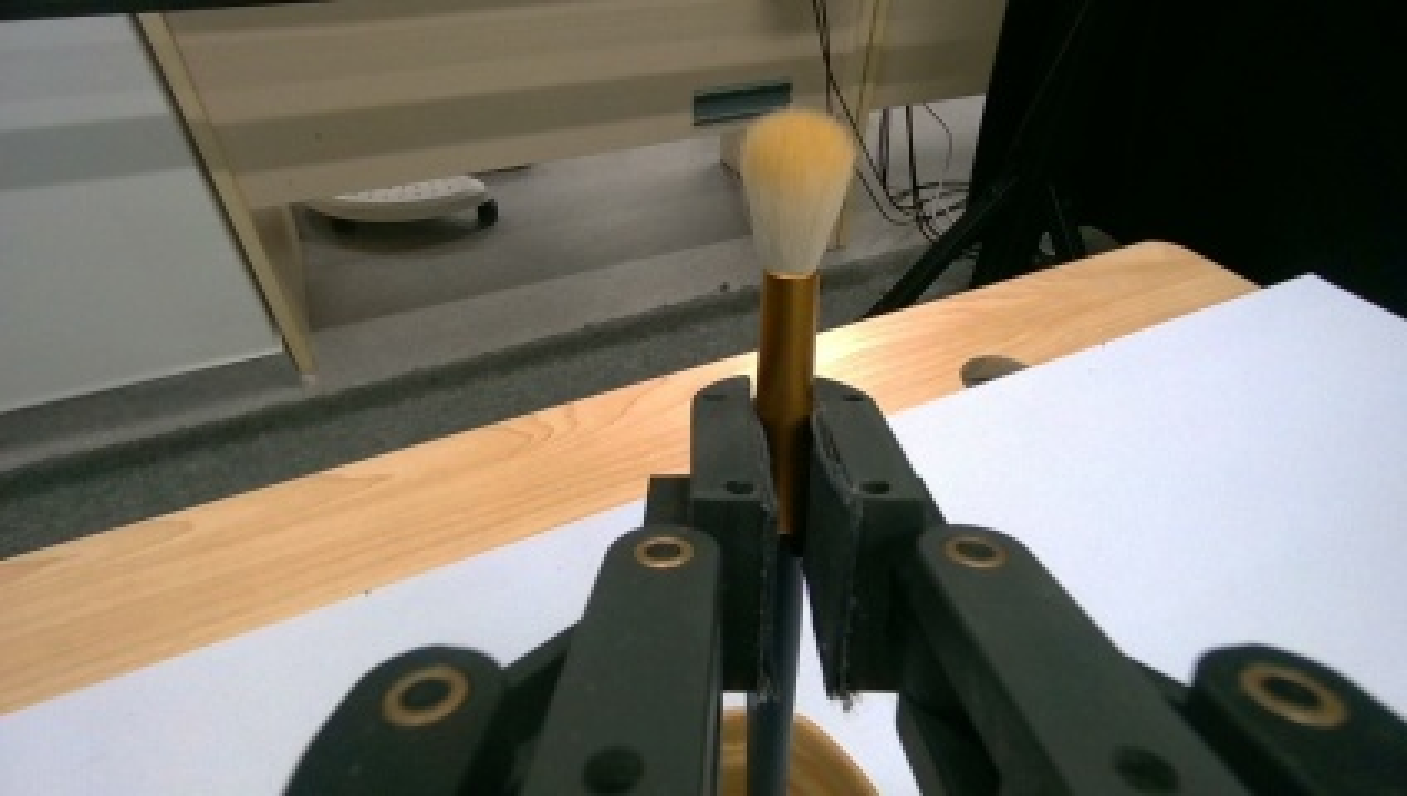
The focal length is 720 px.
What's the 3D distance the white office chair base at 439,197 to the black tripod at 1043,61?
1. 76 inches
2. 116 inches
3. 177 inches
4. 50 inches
4.

